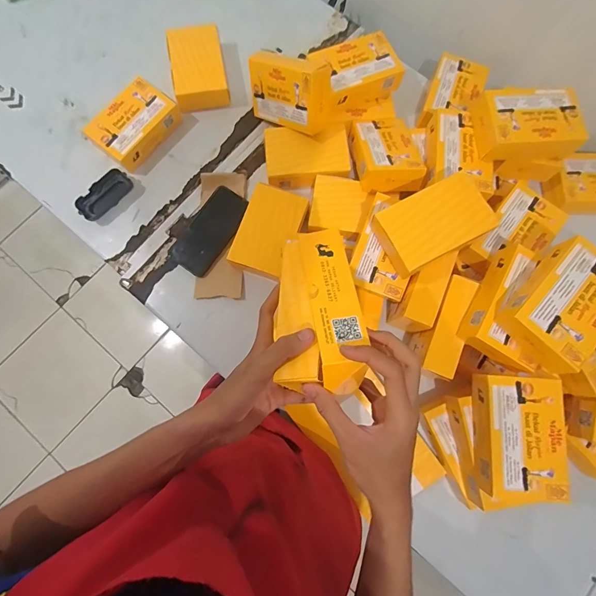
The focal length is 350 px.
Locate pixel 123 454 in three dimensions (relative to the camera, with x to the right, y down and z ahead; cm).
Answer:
(-16.7, 15.0, 34.2)

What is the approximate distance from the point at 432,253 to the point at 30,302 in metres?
1.80

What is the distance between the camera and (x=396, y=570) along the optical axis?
0.32 meters

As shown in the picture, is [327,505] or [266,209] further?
[266,209]

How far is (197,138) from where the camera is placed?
2.380ft

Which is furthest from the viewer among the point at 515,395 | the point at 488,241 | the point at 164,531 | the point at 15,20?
the point at 15,20

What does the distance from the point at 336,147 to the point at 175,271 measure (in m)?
0.39

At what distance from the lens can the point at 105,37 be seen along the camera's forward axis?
0.78 meters

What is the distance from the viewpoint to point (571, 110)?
23.50 inches

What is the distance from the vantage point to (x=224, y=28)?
81.9 centimetres

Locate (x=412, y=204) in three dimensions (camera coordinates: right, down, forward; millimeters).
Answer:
(173, -141, 530)

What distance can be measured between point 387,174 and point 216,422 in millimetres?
488

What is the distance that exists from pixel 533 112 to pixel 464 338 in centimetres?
40.4

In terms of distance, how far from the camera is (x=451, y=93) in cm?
71.3

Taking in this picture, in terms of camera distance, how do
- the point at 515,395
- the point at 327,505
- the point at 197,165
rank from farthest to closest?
the point at 197,165 → the point at 515,395 → the point at 327,505

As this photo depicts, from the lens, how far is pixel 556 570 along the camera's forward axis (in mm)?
615

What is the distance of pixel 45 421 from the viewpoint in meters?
1.50

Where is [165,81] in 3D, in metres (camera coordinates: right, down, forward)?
(-0.311, -0.509, 0.818)

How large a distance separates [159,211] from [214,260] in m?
0.15

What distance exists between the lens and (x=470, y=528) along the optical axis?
23.65 inches

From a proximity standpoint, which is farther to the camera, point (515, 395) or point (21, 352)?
point (21, 352)

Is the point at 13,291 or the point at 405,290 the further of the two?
the point at 13,291

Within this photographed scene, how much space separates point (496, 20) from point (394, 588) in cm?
102.0
